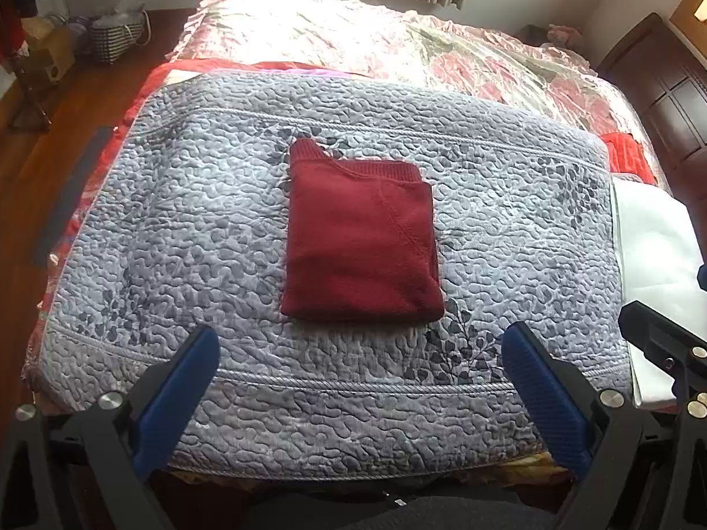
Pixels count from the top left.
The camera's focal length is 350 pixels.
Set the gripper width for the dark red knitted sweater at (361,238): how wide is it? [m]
roughly 0.226 metres
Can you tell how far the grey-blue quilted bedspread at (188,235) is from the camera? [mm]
roughly 516 millimetres
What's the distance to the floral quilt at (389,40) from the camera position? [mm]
roughly 1263 millimetres
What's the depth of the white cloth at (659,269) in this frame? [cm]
roughly 64.9 centimetres
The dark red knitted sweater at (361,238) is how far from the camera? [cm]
roughly 52.1 centimetres
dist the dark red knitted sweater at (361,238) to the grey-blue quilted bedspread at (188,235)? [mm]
roughly 276 millimetres
